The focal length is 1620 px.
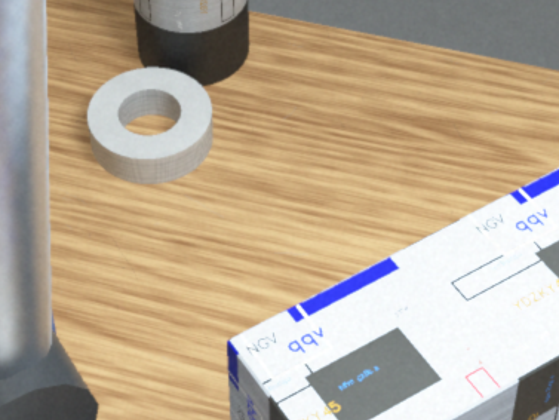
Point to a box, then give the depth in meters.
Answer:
(500, 380), 0.474 meters

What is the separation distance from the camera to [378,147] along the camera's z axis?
0.818 metres

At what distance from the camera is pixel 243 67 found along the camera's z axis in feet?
2.802

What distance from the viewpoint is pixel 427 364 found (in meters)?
0.478

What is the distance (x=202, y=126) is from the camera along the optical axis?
80.1 centimetres

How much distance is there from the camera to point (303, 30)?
87.2 cm

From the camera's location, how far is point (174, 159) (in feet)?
2.601
